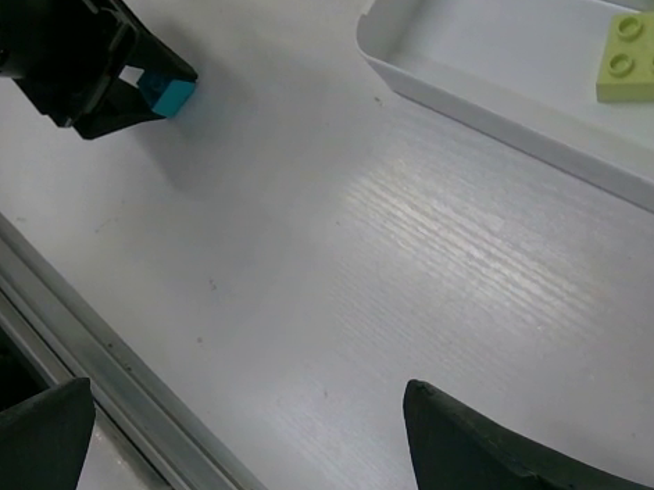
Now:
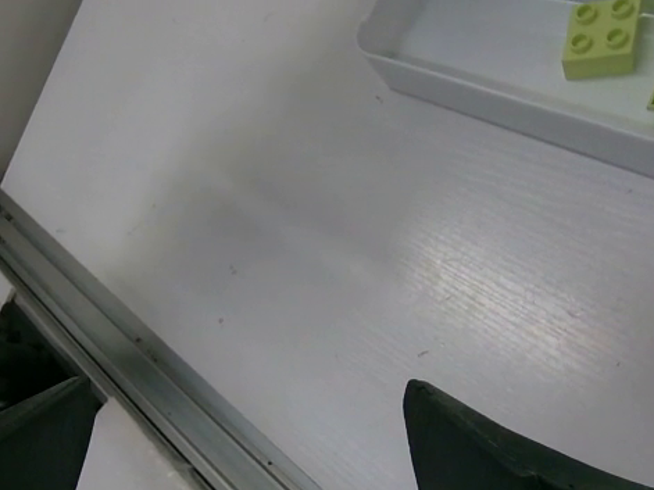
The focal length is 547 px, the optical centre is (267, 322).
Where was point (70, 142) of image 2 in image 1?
[27, 115]
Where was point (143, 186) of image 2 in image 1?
[111, 177]
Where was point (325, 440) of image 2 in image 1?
[313, 481]
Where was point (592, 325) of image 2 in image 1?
[608, 390]
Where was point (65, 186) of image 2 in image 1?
[24, 167]
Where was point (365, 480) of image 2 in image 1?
out of view
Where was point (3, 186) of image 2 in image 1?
out of view
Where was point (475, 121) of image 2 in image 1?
[489, 139]
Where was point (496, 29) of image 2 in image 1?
[518, 29]
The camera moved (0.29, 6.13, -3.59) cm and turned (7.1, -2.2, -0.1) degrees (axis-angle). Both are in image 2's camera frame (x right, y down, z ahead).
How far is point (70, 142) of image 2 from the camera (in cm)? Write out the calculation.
In image 1: (27, 115)
Lens distortion: small
With the camera's turn undone = (27, 115) rotated by (-7.1, 2.2, 0.1) degrees = (60, 192)
Disparity in y = 192 - 142 = 50 px
Pixels from centre = 192 - 322 = -130 px
Depth = (focal length × move down - pixels from centre × move ahead) / disparity = (547 × 6.13 - (-130) × (-3.59)) / 50 = (3353.11 - 466.7) / 50 = 2886.41 / 50 = 57.7 cm
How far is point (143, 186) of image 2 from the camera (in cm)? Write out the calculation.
In image 1: (111, 177)
Lens distortion: small
With the camera's turn undone = (111, 177) rotated by (-7.1, 2.2, 0.1) degrees = (137, 248)
Disparity in y = 248 - 186 = 62 px
Pixels from centre = 248 - 322 = -74 px
Depth = (focal length × move down - pixels from centre × move ahead) / disparity = (547 × 6.13 - (-74) × (-3.59)) / 62 = (3353.11 - 265.66) / 62 = 3087.45 / 62 = 49.8 cm
